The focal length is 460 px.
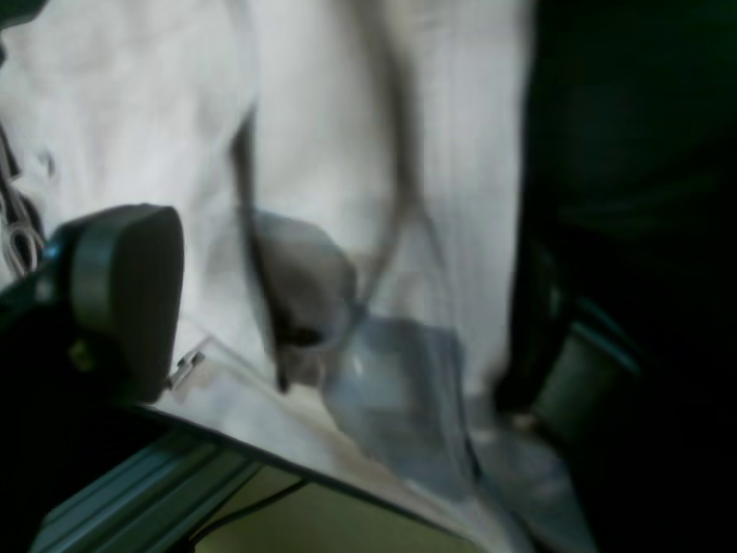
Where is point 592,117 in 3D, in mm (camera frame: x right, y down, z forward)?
(31, -22, 68)

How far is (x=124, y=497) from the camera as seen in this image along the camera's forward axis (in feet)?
0.979

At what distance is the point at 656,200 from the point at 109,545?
14.00 inches

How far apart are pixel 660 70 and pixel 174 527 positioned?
36.9 cm

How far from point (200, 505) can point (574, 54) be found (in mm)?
364

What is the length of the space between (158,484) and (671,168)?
348 mm

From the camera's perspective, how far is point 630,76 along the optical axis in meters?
0.064

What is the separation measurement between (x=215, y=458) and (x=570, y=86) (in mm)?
345

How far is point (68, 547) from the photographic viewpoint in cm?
26.9

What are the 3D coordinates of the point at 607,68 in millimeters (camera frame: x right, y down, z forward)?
(32, -28, 65)

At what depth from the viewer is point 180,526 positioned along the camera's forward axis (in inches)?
12.45

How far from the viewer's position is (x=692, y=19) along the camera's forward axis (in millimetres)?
72

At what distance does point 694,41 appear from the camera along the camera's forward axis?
0.073m

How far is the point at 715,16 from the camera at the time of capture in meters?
0.070

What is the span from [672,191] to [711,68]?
0.020 meters

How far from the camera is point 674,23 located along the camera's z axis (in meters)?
0.073

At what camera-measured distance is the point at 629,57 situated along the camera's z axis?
0.065 metres

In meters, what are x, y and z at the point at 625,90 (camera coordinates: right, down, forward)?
(0.034, -0.025, 0.065)
